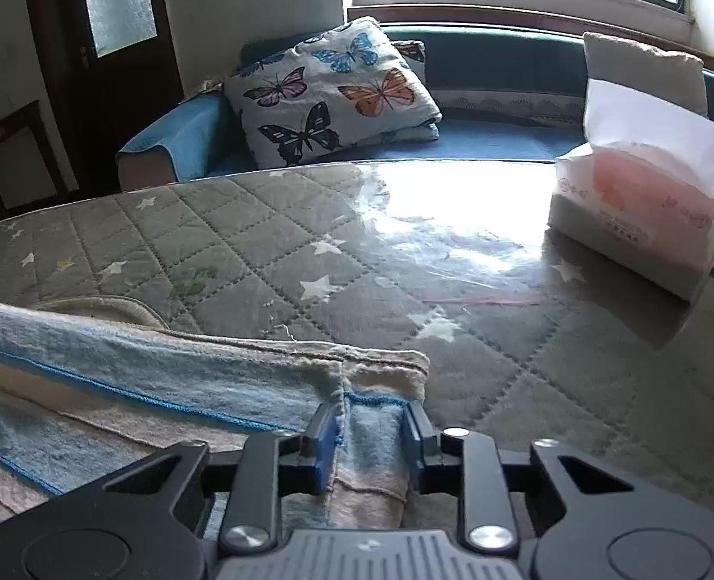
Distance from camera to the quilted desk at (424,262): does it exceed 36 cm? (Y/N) N.
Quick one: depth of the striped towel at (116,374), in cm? Approximately 17.6 cm.
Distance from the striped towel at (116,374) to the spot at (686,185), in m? Approximately 0.341 m.
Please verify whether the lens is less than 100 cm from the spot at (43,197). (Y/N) N.
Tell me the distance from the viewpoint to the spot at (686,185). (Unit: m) Approximately 0.196 m.
